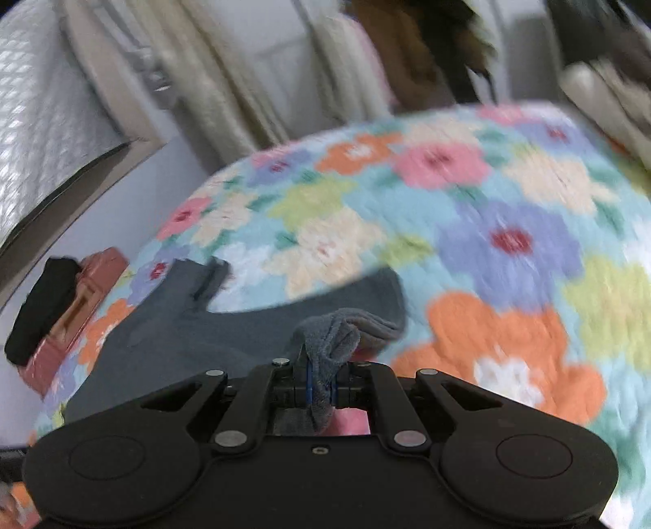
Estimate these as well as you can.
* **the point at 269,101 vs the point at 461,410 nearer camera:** The point at 461,410.
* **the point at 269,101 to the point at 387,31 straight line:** 71 centimetres.
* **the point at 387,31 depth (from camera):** 67 centimetres.
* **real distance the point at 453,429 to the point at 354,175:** 49 centimetres.
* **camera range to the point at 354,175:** 50 centimetres.
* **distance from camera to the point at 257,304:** 36 centimetres.
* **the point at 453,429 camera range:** 6 centimetres.
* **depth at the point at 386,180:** 44 centimetres.
